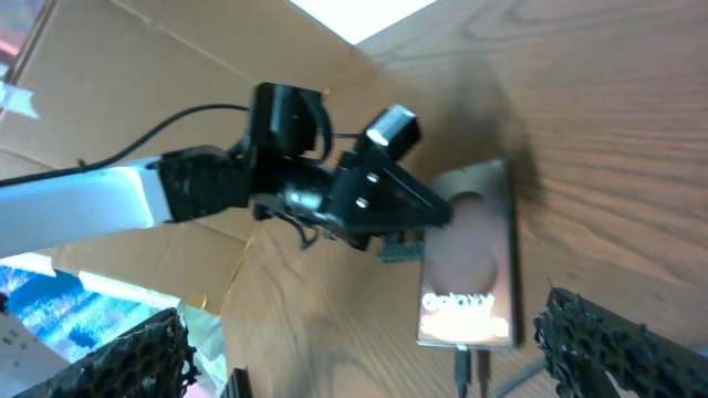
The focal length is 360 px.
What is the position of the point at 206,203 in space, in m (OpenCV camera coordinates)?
(-0.125, 0.006, 0.311)

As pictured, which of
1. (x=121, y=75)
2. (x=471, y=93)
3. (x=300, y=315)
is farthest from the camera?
(x=121, y=75)

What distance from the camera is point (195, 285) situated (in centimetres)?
91.3

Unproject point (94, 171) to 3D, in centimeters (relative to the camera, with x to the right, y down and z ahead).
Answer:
(-20.8, -2.0, 28.9)

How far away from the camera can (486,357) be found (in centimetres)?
26.1

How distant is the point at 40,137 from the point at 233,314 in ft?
1.83

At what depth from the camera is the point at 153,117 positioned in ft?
2.67

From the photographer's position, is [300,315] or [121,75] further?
[121,75]

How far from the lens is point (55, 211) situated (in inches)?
10.80

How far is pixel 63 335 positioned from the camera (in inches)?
32.93

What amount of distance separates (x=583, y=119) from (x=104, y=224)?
392mm

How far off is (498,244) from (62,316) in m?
0.99

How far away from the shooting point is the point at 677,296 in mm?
186

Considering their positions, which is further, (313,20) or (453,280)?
(313,20)

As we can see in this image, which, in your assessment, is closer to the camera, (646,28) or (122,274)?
(646,28)

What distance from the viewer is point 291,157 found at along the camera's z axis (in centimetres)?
33.8

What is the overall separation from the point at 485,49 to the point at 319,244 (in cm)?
37.3

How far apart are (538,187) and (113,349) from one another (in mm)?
296

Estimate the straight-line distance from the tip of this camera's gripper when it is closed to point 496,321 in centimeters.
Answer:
20.2

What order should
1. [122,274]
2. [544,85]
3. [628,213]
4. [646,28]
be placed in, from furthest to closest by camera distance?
1. [122,274]
2. [544,85]
3. [646,28]
4. [628,213]

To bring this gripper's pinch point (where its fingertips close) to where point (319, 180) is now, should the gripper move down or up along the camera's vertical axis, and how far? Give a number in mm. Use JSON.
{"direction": "up", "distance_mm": 49}

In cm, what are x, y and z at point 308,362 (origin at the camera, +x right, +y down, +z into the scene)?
(-5.6, 21.6, 46.7)

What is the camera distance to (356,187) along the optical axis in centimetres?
27.1

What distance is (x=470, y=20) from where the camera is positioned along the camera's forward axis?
1.618 ft

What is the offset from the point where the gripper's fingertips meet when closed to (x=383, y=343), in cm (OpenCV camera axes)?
(3.3, 11.3, 26.6)

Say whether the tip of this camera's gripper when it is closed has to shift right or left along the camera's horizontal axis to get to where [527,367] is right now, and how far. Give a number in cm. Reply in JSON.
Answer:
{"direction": "right", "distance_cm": 11.6}

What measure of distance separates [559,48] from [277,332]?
0.54m
